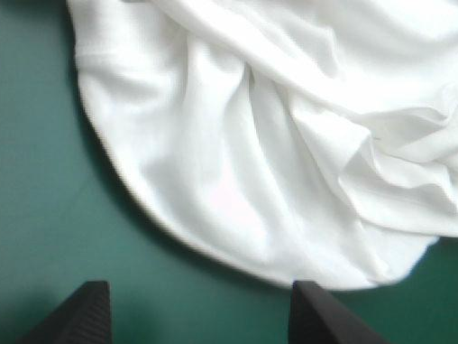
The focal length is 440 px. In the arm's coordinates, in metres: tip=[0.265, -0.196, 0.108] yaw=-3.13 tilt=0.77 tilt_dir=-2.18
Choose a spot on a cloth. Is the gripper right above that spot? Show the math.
Cloth: at (304, 139)
Where the gripper would land: (153, 311)
Error right in the picture ≈ 0.054 m
Error up in the picture ≈ 0.062 m
Picture right, in the arm's axes = (cos(yaw), sin(yaw)) = (cos(-3.13), sin(-3.13)) = (-1.000, -0.012)
Picture up, in the arm's axes = (-sin(yaw), cos(yaw)) = (0.012, -1.000)
Move = error right * picture right + error up * picture up = 0.054 * (-1.000, -0.012) + 0.062 * (0.012, -1.000) = (-0.053, -0.063) m
New position = tip + move = (0.265, -0.196) + (-0.053, -0.063) = (0.212, -0.259) m
Length of the move = sqrt((-0.053)^2 + (-0.063)^2) = 0.082 m
Lined up (within 0.02 m)? 0.082 >= 0.02, so no
